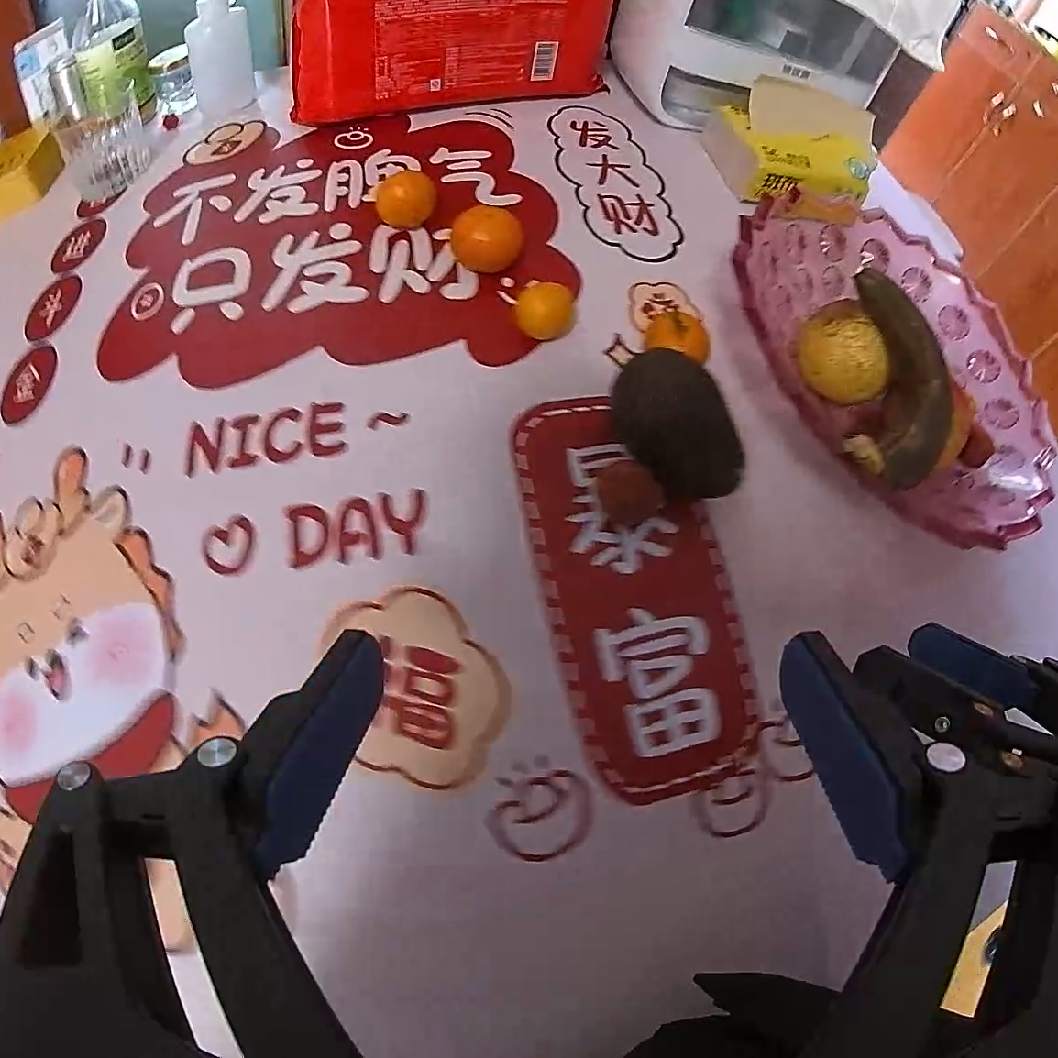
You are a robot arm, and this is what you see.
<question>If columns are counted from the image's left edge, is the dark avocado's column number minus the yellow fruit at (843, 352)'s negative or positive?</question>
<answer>negative</answer>
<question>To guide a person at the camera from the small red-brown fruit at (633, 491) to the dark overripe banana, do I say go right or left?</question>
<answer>right</answer>
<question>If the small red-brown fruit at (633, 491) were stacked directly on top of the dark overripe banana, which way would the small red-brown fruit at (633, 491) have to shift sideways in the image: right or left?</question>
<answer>right</answer>
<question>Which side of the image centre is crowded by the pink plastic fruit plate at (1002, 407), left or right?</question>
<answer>right</answer>
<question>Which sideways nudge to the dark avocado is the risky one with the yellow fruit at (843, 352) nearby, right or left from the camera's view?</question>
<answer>right</answer>
